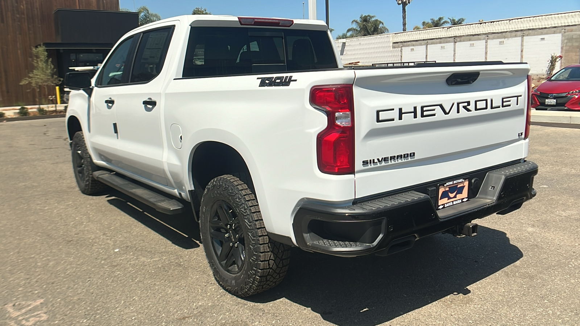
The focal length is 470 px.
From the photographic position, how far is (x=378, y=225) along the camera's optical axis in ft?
8.62

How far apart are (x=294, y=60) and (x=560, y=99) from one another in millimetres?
11508

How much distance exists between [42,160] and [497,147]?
334 inches

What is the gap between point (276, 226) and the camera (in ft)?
9.65

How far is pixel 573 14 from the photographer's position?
35219 millimetres

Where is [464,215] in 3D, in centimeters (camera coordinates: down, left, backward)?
(34, -114, -308)

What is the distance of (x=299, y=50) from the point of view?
15.8 ft

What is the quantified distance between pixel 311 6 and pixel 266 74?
7.95 metres

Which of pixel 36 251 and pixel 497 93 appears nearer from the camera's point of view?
pixel 497 93

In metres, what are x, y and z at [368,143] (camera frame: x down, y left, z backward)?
(-0.11, -0.44, -2.67)

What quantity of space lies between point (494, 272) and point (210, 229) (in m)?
2.24

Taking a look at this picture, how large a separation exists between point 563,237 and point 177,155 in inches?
141

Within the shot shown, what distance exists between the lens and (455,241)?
4.41 meters

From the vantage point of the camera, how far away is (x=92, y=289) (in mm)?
3609

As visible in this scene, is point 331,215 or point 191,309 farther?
point 191,309

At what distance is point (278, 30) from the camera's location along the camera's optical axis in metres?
4.68

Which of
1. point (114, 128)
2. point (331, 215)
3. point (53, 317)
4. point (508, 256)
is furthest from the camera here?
point (114, 128)

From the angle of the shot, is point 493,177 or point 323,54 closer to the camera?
point 493,177

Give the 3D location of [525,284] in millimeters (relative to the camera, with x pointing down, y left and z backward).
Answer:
(895, -1741, -3490)

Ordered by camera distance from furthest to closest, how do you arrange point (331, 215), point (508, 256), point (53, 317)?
point (508, 256)
point (53, 317)
point (331, 215)

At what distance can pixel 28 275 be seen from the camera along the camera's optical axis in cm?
390

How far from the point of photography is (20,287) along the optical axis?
145 inches

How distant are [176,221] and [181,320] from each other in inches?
89.1
